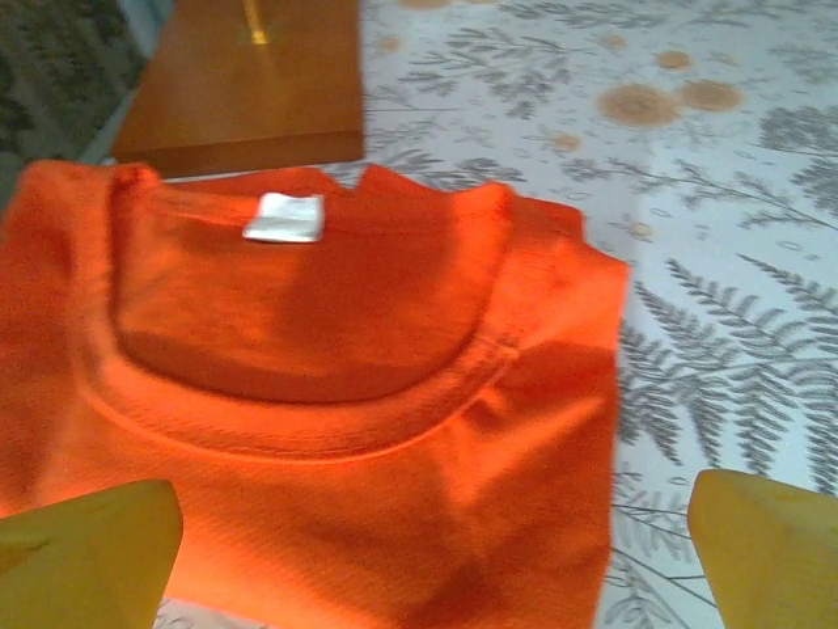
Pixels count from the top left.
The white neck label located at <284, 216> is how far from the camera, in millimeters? ~171 millimeters.
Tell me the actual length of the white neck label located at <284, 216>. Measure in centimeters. ~2.4 centimeters.
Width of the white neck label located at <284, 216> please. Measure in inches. ~0.6 inches.
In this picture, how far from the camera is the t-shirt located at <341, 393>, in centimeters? ~13.8 centimeters.
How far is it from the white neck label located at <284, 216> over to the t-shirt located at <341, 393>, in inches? ~2.7 inches.
